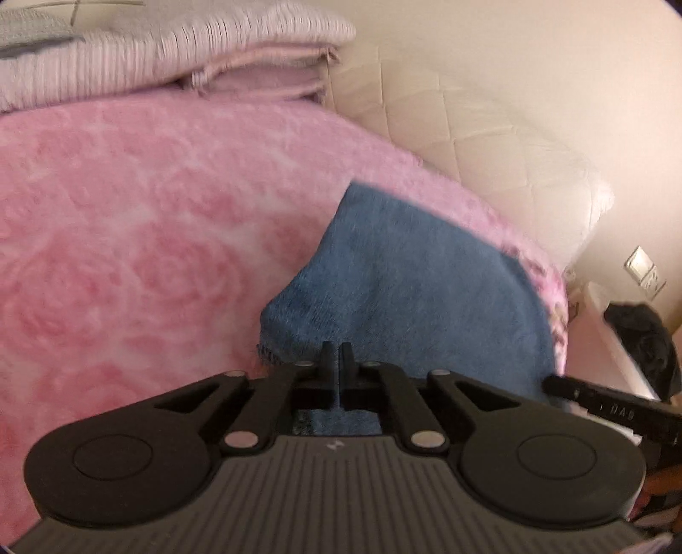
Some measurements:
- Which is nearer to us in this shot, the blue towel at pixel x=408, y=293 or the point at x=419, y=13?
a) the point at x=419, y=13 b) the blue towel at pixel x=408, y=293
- b) the blue towel at pixel x=408, y=293
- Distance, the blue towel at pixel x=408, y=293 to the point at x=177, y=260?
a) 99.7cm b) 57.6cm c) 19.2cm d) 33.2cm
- c) 19.2cm
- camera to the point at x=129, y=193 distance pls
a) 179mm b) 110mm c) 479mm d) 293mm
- d) 293mm
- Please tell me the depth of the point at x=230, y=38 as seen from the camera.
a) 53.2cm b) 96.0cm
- a) 53.2cm
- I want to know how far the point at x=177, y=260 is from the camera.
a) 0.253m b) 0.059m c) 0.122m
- a) 0.253m
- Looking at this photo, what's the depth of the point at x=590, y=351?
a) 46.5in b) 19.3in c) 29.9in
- b) 19.3in
